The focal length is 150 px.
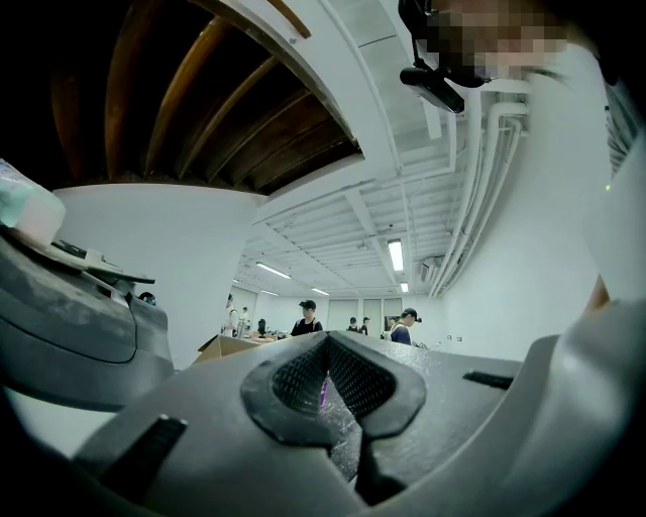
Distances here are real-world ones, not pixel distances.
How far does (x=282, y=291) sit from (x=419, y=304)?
15.361 ft

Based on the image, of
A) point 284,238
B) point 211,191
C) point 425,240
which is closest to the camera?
point 211,191

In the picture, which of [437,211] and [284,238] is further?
[284,238]

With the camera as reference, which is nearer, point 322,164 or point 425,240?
point 322,164

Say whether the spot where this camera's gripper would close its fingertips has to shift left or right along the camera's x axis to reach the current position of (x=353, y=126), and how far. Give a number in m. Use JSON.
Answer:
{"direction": "right", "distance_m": 0.196}

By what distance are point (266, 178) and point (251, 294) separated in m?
4.719

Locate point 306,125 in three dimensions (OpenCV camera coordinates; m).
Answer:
(-0.127, -0.882, 0.822)

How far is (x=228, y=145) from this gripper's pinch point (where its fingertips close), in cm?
128.6

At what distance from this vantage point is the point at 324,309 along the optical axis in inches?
199.90

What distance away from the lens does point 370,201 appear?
1889 mm

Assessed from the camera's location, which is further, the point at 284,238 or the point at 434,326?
the point at 434,326

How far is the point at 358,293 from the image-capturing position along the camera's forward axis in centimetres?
489.7

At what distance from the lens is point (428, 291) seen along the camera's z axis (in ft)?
13.773

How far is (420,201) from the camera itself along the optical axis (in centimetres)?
171.8

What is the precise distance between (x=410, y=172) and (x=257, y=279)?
4.974m

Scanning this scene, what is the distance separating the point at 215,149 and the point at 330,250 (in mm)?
2634

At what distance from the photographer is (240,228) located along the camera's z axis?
1568 millimetres

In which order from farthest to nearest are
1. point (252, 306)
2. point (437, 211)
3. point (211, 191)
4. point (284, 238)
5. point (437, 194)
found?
point (252, 306) → point (284, 238) → point (437, 211) → point (437, 194) → point (211, 191)

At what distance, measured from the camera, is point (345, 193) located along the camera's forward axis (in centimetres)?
149.6

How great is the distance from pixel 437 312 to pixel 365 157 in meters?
4.762

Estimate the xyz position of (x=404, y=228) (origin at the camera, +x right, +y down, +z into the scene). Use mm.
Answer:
(1277, -477, 2291)

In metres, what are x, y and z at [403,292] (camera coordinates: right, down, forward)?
(2.474, 1.092, 4.487)

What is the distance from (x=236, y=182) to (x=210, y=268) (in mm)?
877

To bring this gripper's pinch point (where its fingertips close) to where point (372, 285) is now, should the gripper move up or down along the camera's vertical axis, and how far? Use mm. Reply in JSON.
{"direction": "down", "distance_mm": 849}

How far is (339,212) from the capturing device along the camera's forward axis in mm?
2149

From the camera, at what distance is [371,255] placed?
320.1 centimetres

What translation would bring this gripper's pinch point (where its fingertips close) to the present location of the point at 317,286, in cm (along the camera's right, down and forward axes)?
(-28.1, 91.6, 505.4)
